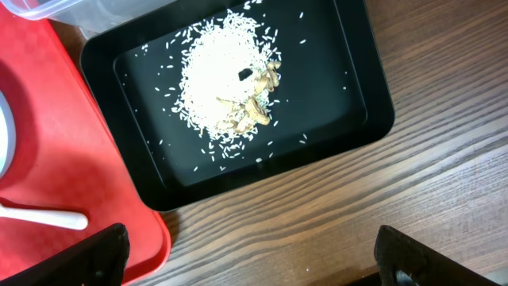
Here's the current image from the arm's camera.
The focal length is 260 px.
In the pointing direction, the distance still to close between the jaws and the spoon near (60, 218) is 17 cm.
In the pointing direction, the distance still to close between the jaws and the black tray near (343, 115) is 20 cm.
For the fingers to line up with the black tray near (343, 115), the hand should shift 10 cm right.
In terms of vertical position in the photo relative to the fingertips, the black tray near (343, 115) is further up.
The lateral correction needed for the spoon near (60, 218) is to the left.
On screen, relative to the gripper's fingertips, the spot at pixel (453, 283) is lower.
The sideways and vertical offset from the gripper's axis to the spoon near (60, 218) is 23 cm left and 14 cm down.
